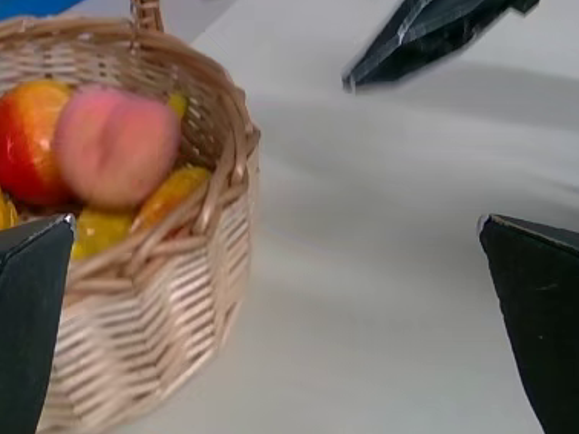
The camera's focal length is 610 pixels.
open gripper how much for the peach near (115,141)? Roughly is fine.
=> I'd say 6cm.
